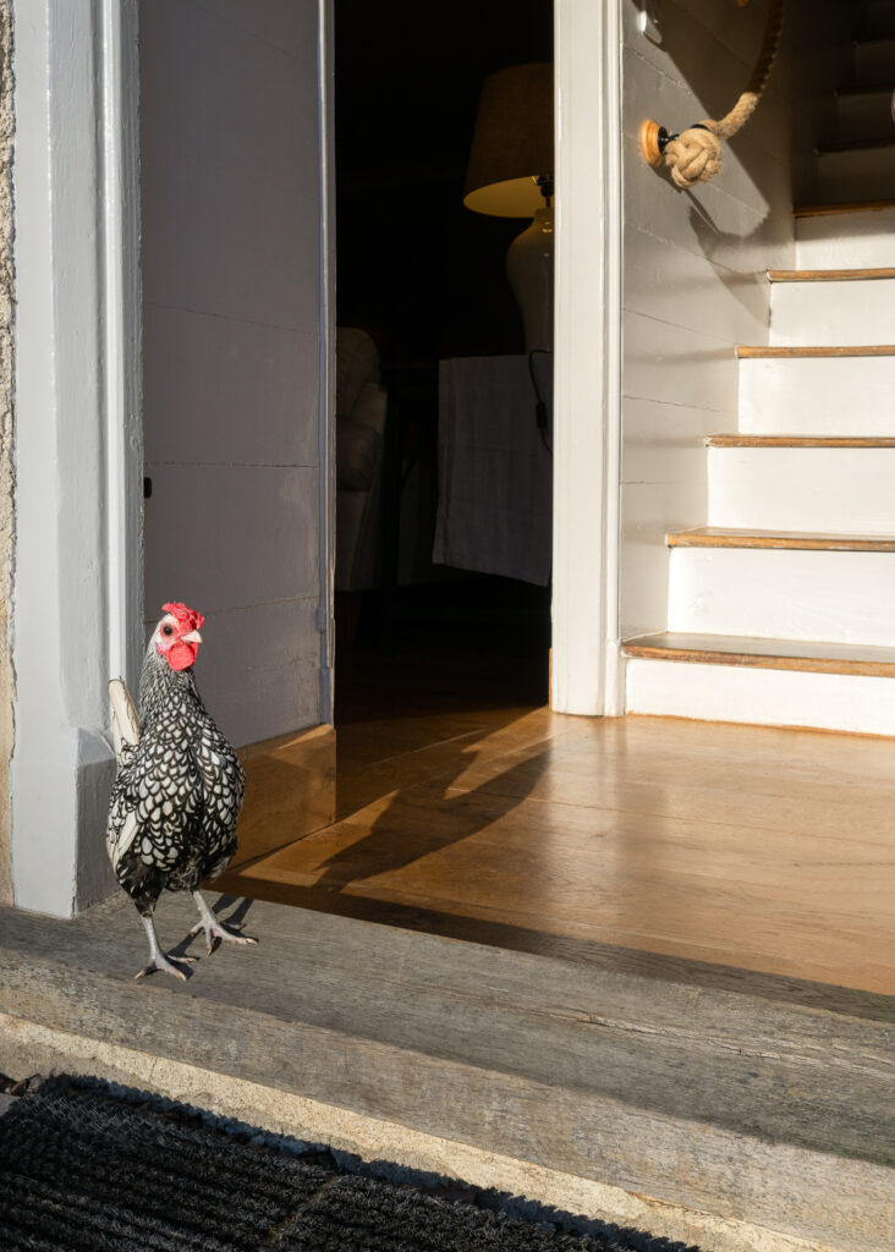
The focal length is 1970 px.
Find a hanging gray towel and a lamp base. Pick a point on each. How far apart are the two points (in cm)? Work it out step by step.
Hanging gray towel: at (494, 467), depth ~ 391.4 cm
Lamp base: at (534, 279), depth ~ 390.3 cm
Offset across the image ~ 38.0 cm
Depth offset = 391.4 - 390.3 = 1.1 cm
Distance = sqrt(offset across the image**2 + depth offset**2) = sqrt(38.0**2 + 1.1**2) = 38.0 cm
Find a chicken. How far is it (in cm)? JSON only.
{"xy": [170, 788], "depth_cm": 220.5}
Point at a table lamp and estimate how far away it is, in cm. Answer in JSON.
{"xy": [519, 185], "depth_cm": 411.9}
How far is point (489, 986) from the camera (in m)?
2.218
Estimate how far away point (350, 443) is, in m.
3.996
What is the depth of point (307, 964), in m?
2.259
